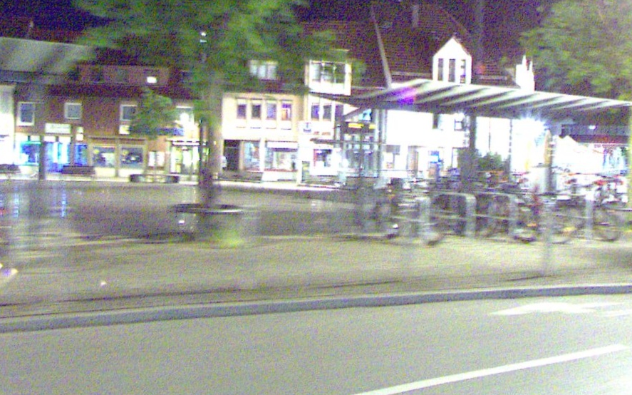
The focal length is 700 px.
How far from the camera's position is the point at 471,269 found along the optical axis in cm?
908

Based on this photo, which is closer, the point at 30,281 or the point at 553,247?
the point at 30,281

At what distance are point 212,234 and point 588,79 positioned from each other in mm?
10063

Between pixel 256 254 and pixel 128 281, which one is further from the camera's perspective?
pixel 256 254

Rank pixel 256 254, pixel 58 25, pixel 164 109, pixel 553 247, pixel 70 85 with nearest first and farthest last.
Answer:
pixel 256 254, pixel 553 247, pixel 164 109, pixel 70 85, pixel 58 25

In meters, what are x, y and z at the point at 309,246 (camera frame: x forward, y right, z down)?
(10.32, -0.12, 0.68)

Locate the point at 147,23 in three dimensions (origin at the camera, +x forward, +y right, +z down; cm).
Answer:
(1208, -301, -296)

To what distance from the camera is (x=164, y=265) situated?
838 cm

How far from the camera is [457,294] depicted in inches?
320

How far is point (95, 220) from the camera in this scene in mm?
12715

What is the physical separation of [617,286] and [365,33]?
1942 inches

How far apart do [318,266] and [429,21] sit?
168ft

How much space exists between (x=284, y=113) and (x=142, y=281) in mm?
49132

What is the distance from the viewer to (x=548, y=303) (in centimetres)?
789

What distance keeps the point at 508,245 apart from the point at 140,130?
33558 millimetres

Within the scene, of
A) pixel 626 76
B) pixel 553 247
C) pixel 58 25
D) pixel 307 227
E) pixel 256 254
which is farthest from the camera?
pixel 58 25

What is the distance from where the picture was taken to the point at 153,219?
525 inches

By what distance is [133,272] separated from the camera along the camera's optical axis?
7866 mm

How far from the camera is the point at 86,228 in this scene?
11.4 metres

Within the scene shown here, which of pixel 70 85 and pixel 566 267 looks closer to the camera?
pixel 566 267

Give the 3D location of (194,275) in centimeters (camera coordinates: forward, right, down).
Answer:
(791, -139, 85)

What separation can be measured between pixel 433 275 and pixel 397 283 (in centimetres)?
69

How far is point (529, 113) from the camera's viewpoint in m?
14.5
